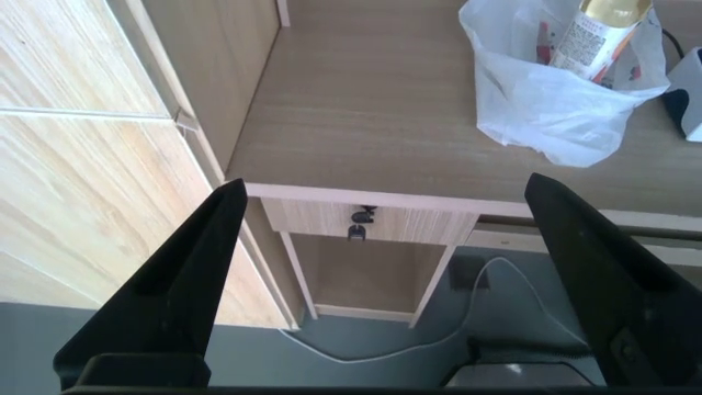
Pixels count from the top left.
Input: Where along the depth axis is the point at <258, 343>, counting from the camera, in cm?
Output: 98.1
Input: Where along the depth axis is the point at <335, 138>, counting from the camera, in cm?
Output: 45.5
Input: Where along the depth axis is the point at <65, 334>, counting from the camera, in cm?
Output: 105.5
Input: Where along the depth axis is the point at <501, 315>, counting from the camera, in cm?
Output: 100.9
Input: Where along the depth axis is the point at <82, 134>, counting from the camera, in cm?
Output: 35.4
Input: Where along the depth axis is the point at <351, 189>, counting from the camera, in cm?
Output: 41.2
